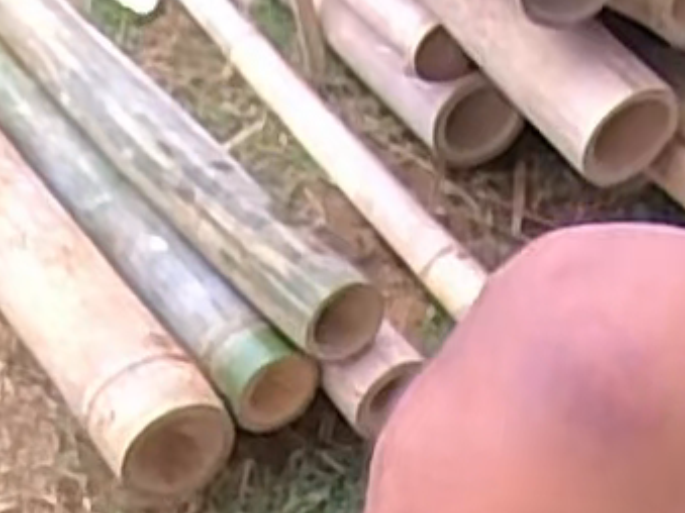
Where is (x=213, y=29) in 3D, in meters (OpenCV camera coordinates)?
(-0.121, -0.213, 1.262)

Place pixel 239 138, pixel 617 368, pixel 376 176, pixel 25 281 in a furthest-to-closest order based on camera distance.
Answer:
pixel 239 138
pixel 376 176
pixel 25 281
pixel 617 368

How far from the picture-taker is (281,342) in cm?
83.0

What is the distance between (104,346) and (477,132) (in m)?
0.36

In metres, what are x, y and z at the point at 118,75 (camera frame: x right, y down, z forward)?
(-0.173, -0.139, 1.039)

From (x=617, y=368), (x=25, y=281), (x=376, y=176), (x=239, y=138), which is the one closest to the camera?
(x=617, y=368)

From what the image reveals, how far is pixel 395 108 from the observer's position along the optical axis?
110.5 centimetres

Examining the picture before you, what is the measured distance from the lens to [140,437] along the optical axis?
82.4 centimetres

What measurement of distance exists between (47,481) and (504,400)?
0.56m

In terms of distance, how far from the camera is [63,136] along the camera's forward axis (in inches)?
40.70

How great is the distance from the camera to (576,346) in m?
0.37

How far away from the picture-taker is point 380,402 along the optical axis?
32.37 inches

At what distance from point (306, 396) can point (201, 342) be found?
7.8 centimetres

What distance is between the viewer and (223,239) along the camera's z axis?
866mm

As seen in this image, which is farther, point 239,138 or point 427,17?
point 239,138

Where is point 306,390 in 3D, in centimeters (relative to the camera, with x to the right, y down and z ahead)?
(-2.3, 8.5, 85.2)

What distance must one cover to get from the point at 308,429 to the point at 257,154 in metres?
0.29

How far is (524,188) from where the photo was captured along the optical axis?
106.4 cm

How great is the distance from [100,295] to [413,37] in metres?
0.32

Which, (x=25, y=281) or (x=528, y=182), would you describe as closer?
(x=25, y=281)

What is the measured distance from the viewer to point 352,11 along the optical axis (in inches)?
43.31

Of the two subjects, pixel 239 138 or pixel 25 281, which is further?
pixel 239 138

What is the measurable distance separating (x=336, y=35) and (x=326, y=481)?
43.9 centimetres
